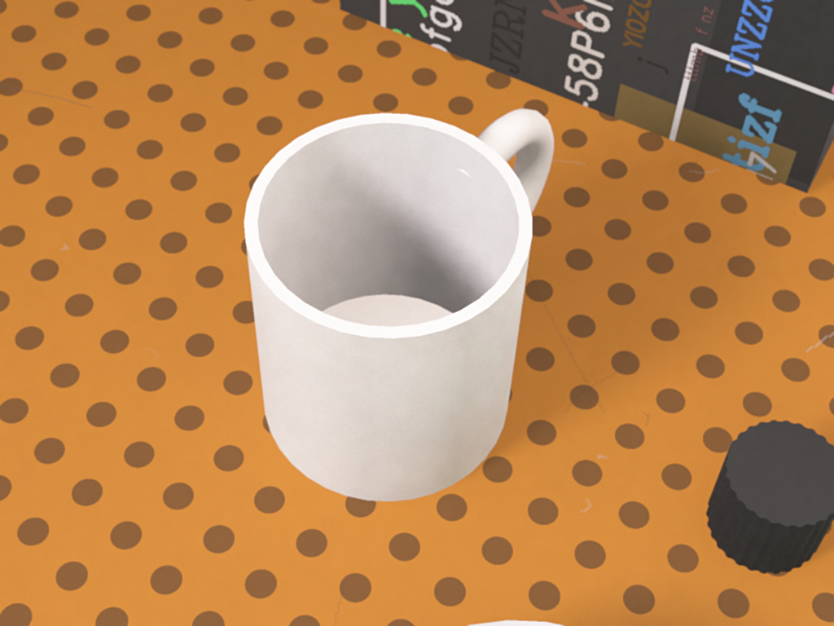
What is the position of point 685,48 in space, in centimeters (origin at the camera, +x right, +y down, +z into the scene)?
(7.9, -7.8, 44.1)

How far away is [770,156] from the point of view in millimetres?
456

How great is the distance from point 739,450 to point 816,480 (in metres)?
0.020

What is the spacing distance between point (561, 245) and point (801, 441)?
10.2 cm

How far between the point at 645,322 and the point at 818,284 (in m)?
0.055

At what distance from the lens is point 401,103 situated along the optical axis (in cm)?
47.9

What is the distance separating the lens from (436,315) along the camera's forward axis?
0.426 metres

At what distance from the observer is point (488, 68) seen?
0.489 metres

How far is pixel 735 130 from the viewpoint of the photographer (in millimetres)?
455

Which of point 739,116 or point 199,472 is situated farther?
point 739,116

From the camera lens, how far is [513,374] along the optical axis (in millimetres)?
420

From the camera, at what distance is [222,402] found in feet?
1.352

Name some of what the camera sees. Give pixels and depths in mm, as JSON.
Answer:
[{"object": "mug", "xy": [392, 262], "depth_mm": 417}]

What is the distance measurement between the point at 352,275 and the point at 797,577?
14.5cm

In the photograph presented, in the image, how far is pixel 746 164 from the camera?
0.463 meters

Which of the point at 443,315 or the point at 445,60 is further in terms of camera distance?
the point at 445,60

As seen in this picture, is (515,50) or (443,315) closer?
(443,315)

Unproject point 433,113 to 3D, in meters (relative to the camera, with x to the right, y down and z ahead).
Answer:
(0.005, -0.064, 0.477)
